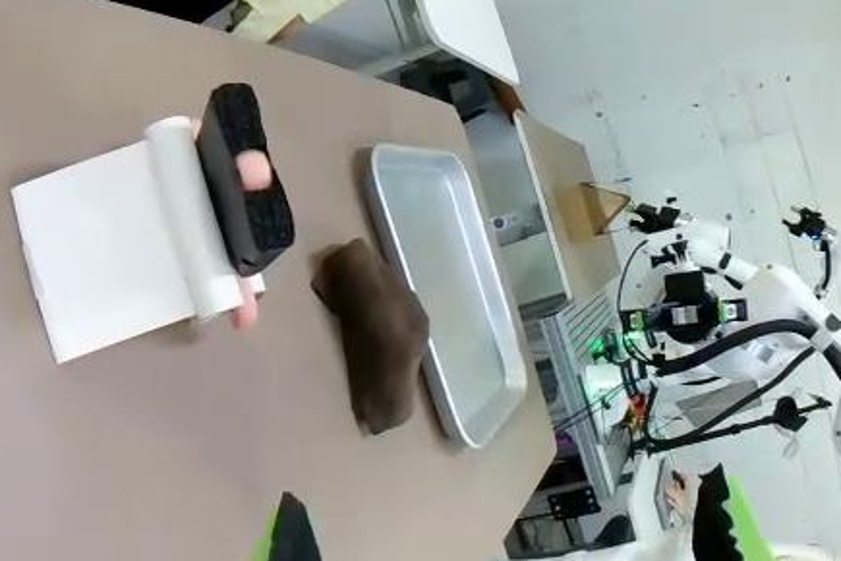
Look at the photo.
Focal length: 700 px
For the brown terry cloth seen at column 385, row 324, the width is 8.5 centimeters.
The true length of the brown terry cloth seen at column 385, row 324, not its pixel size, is 16.5 centimeters.
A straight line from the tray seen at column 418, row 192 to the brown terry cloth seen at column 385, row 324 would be 31.1 centimeters long.
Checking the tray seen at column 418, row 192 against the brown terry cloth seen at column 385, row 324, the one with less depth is the brown terry cloth.
